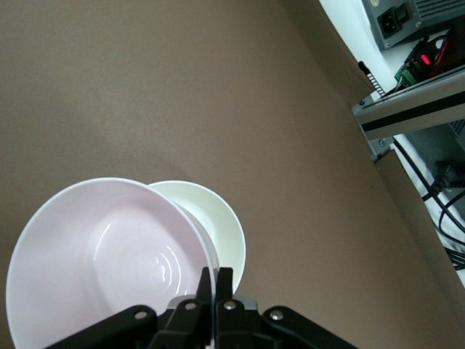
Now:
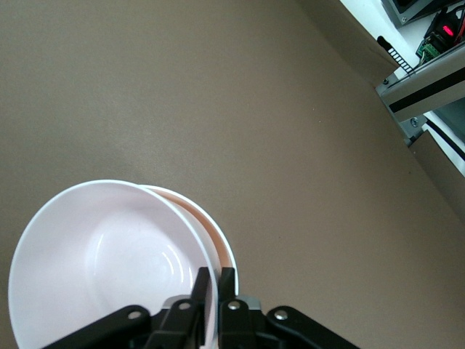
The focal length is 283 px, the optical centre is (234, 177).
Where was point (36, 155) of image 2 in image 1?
[38, 143]
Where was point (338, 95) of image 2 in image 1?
[317, 111]
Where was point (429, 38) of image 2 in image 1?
[408, 64]
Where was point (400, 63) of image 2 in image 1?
[376, 88]
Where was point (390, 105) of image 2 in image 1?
[363, 125]
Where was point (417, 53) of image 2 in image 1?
[395, 77]
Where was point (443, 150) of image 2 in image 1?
[405, 169]
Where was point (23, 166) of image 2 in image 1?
[26, 152]
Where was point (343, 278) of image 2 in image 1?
[300, 273]
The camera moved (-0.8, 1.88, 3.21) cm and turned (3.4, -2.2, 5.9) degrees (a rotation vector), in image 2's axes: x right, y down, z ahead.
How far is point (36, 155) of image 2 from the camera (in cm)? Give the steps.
Match in image 1: (38, 143)
Lens distortion: small
Corrected for the turn = (38, 143) rotated by (-3.4, 2.2, -5.9) degrees = (53, 180)
Disparity in y = 180 − 155 = 25 px
Pixels from centre = 180 − 177 = 3 px
Depth = (focal length × move down − pixels from centre × move ahead) / disparity = (283 × 1.88 − 3 × 3.21) / 25 = (532.04 − 9.63) / 25 = 522.41 / 25 = 20.9 cm
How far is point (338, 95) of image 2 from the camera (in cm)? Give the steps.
Match in image 1: (317, 111)
Lens distortion: small
Corrected for the turn = (317, 111) rotated by (-3.4, 2.2, -5.9) degrees = (321, 119)
Disparity in y = 119 − 95 = 24 px
Pixels from centre = 119 − 177 = -58 px
Depth = (focal length × move down − pixels from centre × move ahead) / disparity = (283 × 1.88 − (-58) × 3.21) / 24 = (532.04 − (-186.18)) / 24 = 718.22 / 24 = 29.9 cm
